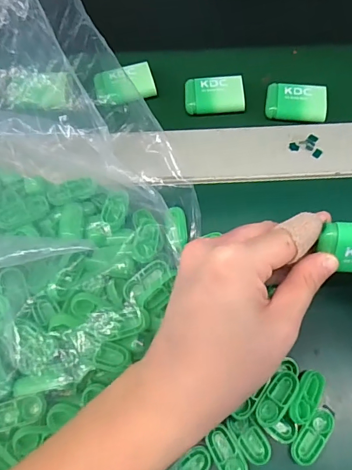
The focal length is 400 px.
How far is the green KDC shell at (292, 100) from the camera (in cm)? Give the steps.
Opposite edges: (265, 102), (327, 105)
Real span ≈ 5.3 cm
Span in the image = √((327 - 265)² + (105 - 102)²) = 62 px
Distance from the camera = focal length · real span / span in the image = 400 · 5.3 / 62 = 34.2 cm
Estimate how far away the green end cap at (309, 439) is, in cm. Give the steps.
Opposite edges: (328, 408), (297, 464)
Real span ≈ 3.9 cm
Span in the image = √((328 - 297)² + (464 - 408)²) = 64 px
Distance from the camera = focal length · real span / span in the image = 400 · 3.9 / 64 = 24.4 cm
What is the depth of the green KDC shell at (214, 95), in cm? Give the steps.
Opposite edges: (184, 97), (244, 93)
Real span ≈ 5.2 cm
Span in the image = √((244 - 184)² + (97 - 93)²) = 60 px
Distance from the camera = focal length · real span / span in the image = 400 · 5.2 / 60 = 34.7 cm
